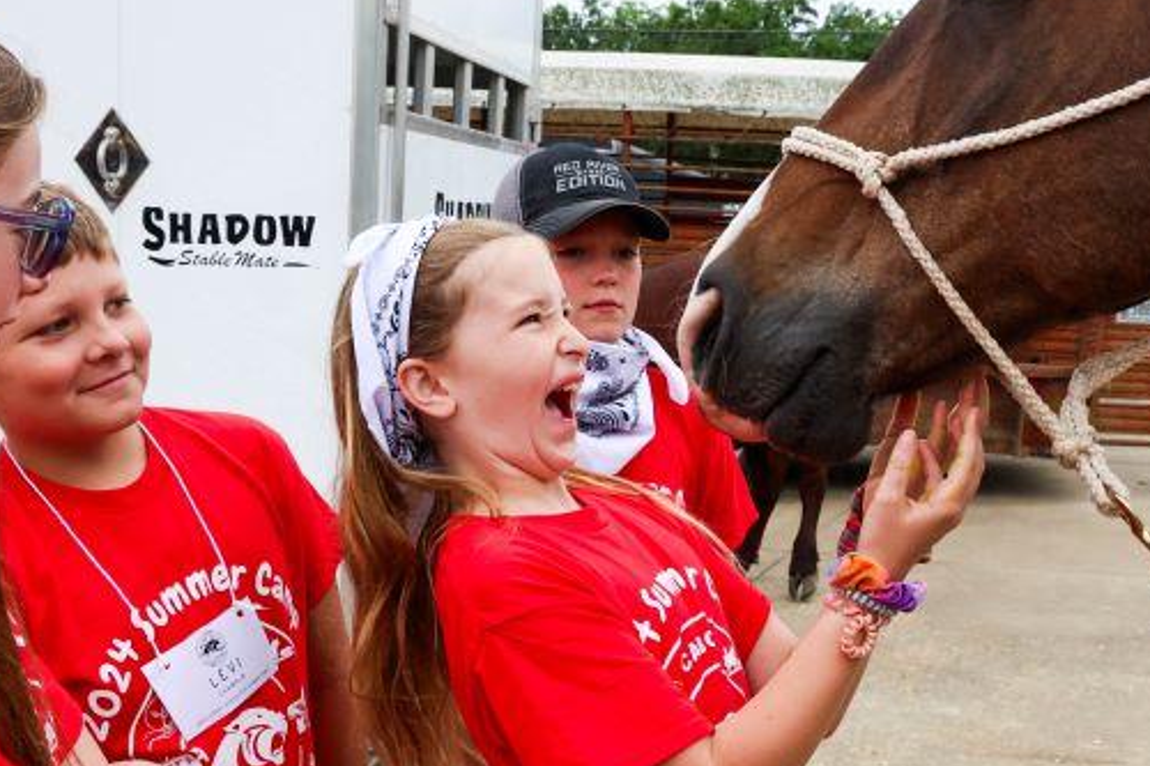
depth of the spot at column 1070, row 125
1.49 metres
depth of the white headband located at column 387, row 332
1.48 metres
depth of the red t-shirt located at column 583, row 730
1.29 metres
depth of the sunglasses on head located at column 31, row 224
1.10 metres
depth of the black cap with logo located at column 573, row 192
2.19 metres
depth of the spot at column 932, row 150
1.51 metres
